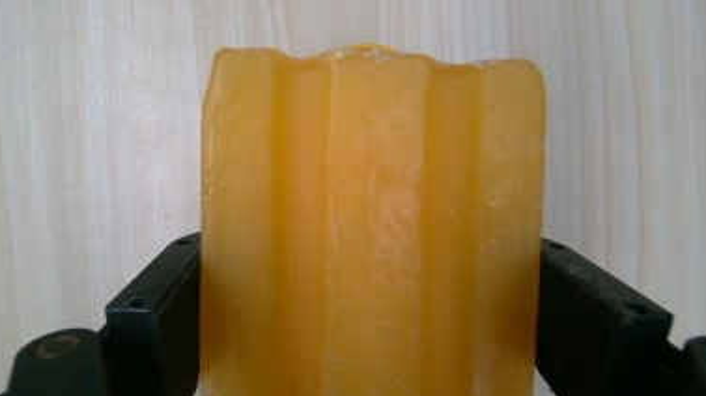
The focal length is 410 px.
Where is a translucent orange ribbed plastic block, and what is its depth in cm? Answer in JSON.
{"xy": [370, 253], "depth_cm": 7.5}
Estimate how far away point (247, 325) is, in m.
0.072
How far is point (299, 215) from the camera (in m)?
0.072
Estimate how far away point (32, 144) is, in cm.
16.4
